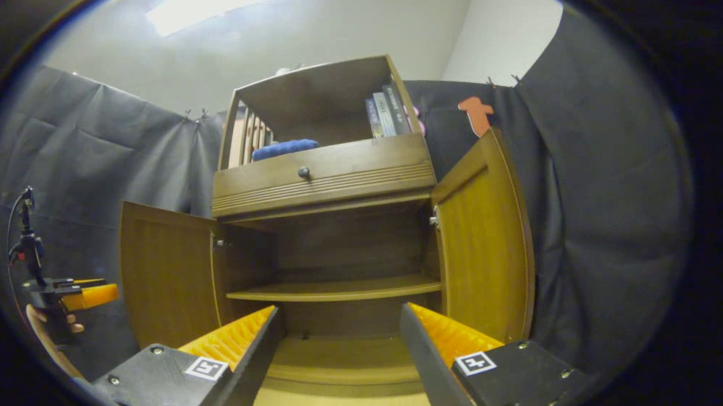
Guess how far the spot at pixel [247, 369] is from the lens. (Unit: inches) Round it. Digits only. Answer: 3
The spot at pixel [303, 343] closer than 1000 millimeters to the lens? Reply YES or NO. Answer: YES
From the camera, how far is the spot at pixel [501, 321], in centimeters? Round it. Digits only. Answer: 20
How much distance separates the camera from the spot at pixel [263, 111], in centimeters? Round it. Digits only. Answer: 86
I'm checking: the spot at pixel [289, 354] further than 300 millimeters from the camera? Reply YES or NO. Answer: YES
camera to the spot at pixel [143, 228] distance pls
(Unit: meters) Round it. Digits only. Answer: 0.29
